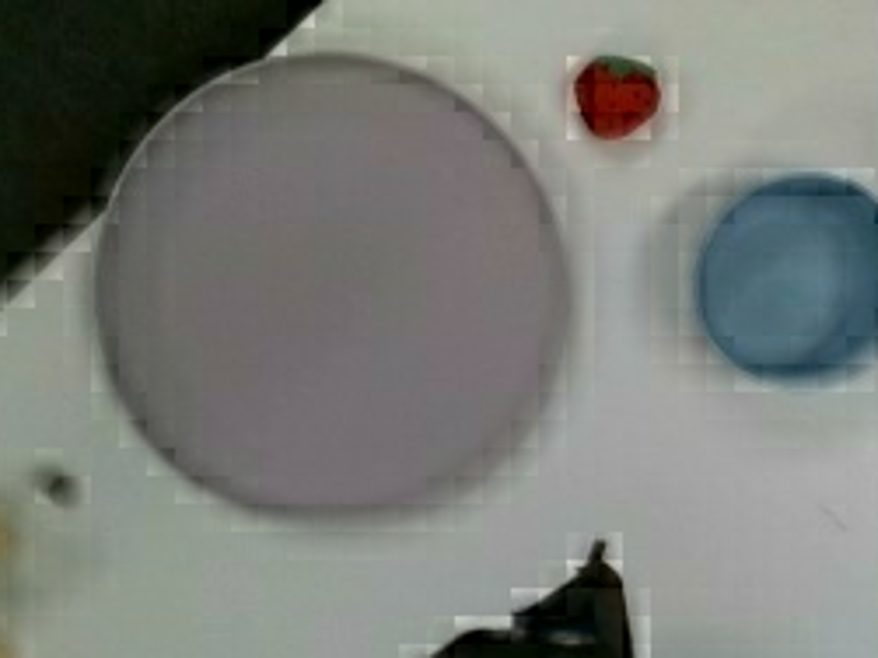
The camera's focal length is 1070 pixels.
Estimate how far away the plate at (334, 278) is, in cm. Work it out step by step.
True size ≈ 24.9 cm
Edge pixels: (96, 283), (568, 283)
Size in pixels = 568 - 96 = 472 px
Distance from the camera = focal length · true size / size in pixels = 1070 · 24.9 / 472 = 56.4 cm
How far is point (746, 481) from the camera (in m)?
0.593
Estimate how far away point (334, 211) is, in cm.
57.6
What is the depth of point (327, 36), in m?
0.583
